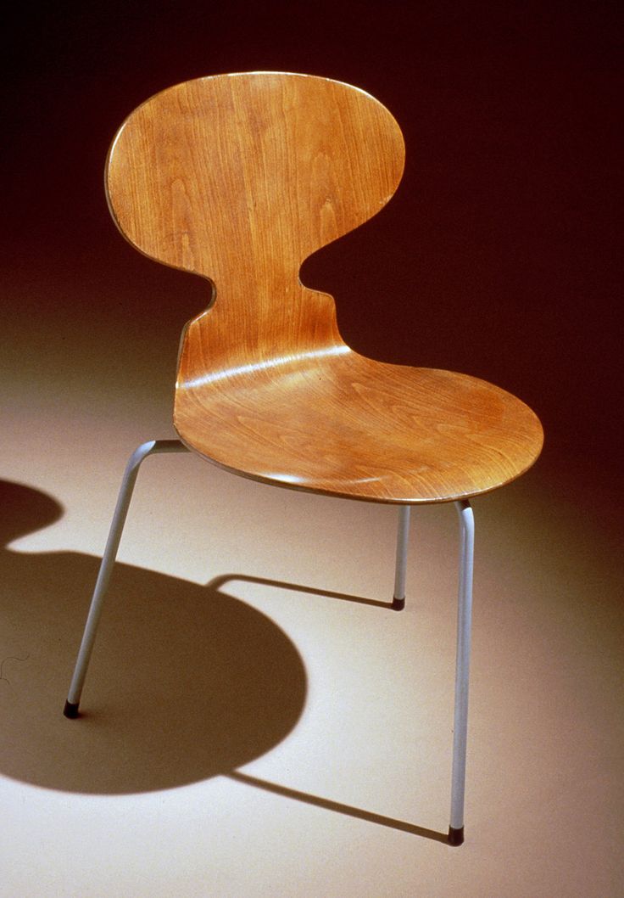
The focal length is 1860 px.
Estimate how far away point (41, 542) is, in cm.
260.1
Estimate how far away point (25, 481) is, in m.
2.755
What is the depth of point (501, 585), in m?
2.560
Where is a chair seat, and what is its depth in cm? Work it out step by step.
Position in the image: (359, 428)
Opposite edges: (176, 408), (540, 444)
Span in the image = √((540 − 176)² + (444 − 408)²) = 366 px
True span ≈ 42.0 cm
Distance = focal length × true span / span in the image = 1860 × 42.0 / 366 = 213.4 cm
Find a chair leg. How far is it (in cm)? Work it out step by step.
Position in the image: (462, 672)
Opposite edges: (456, 842), (467, 503)
Span in the image = √((467 − 456)² + (842 − 503)²) = 339 px
True span ≈ 37.4 cm
Distance = focal length × true span / span in the image = 1860 × 37.4 / 339 = 205.2 cm
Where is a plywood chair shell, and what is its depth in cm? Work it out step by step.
Position in the image: (275, 328)
Opposite edges: (178, 87), (411, 500)
Span in the image = √((411 − 178)² + (500 − 87)²) = 474 px
True span ≈ 57.0 cm
Distance = focal length × true span / span in the image = 1860 × 57.0 / 474 = 223.7 cm
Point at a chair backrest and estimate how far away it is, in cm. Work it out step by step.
Position in the image: (253, 196)
Opposite edges: (203, 362), (292, 75)
Span in the image = √((292 − 203)² + (362 − 75)²) = 300 px
True span ≈ 36.9 cm
Distance = focal length × true span / span in the image = 1860 × 36.9 / 300 = 228.8 cm
